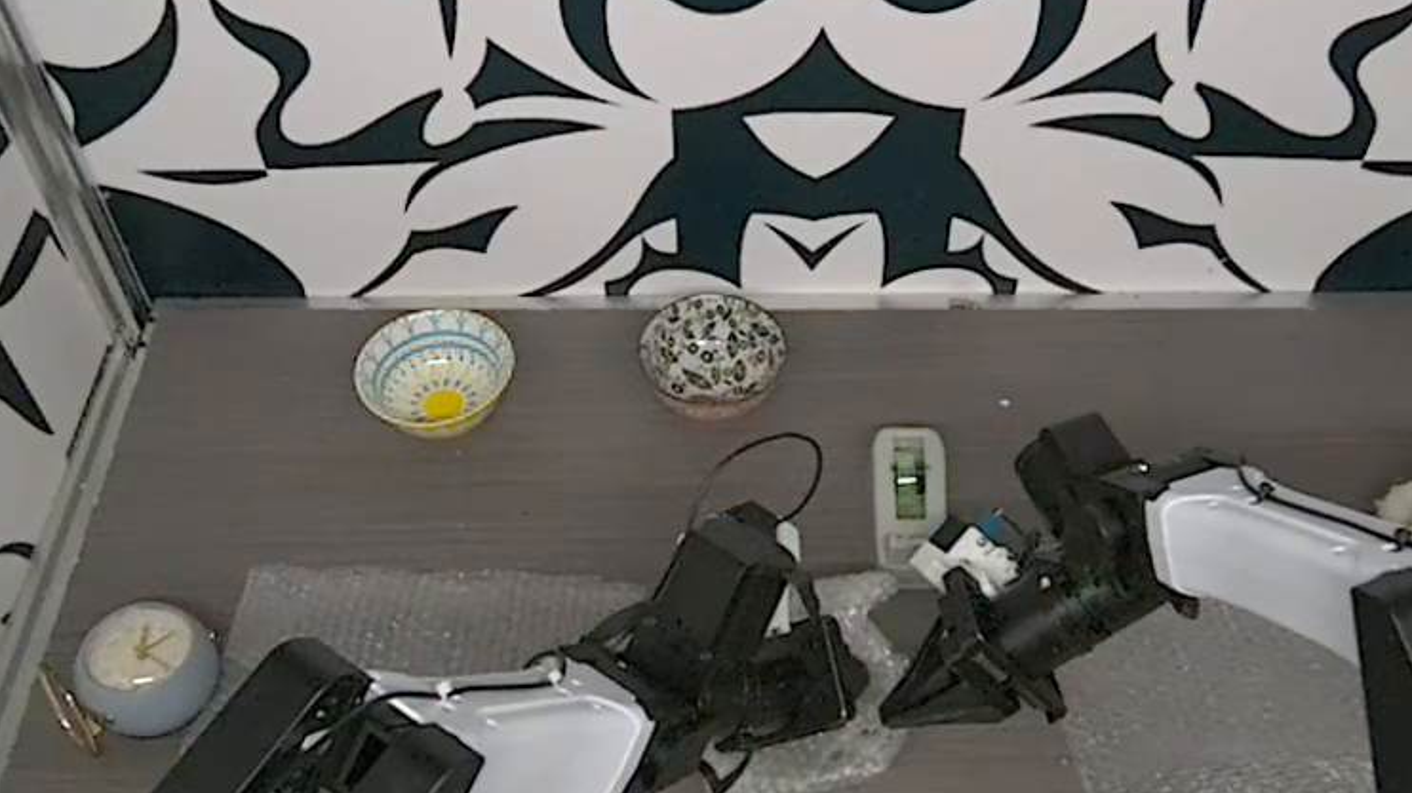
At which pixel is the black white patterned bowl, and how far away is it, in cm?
(710, 356), 116.4 cm
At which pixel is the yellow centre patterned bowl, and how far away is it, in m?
(436, 375), 1.163 m
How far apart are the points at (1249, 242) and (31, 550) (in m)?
1.031
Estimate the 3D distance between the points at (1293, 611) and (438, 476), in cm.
66.5
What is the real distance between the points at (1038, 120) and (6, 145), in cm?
79.4
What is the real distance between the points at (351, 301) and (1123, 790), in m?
0.758
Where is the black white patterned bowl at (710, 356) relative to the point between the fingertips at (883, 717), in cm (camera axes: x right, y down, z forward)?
-11.8, -24.7, 24.2
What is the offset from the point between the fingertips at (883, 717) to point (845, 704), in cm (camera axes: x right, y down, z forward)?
-3.0, -2.3, -8.0
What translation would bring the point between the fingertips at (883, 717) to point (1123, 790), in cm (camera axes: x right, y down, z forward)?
16.1, 5.3, 3.0
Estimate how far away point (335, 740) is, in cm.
55.4
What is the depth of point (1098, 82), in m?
1.112
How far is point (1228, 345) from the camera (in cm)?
123.8
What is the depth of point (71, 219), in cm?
116.6
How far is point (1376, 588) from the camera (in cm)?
57.8
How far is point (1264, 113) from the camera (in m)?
1.141
